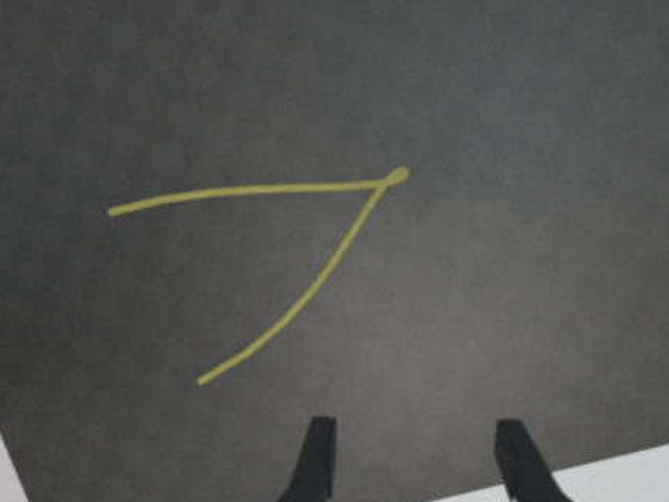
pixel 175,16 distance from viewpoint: 12.6 inches
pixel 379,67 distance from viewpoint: 11.9 inches
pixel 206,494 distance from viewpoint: 13.7 inches
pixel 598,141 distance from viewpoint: 11.3 inches
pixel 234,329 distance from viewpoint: 13.1 inches
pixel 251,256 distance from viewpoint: 12.9 inches
